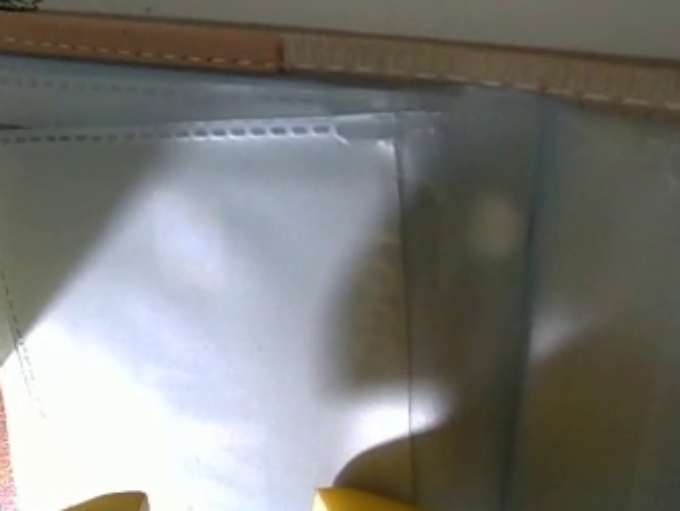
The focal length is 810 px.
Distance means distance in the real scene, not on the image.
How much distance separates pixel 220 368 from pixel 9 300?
0.033 meters

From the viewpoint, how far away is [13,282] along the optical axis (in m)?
0.105

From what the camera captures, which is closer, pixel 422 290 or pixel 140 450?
pixel 422 290

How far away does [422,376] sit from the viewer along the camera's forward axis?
0.087m

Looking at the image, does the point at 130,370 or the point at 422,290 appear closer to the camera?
the point at 422,290

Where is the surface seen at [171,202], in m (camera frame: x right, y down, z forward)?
(-0.019, -0.006, 0.089)

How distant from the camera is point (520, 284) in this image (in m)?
0.079

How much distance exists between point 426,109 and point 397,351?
2.6 cm

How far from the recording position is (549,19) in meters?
0.071

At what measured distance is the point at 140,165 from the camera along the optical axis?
0.089 meters

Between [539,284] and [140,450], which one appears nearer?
[539,284]

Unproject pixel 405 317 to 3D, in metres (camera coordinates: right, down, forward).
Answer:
(0.006, 0.006, 0.084)

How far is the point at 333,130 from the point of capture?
0.079 metres

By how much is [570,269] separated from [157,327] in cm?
4.9

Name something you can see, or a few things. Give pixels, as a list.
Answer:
- clear pocket [200, 284]

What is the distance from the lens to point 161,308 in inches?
3.81

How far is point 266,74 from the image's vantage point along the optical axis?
82 mm

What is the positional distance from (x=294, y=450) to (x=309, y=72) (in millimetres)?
46
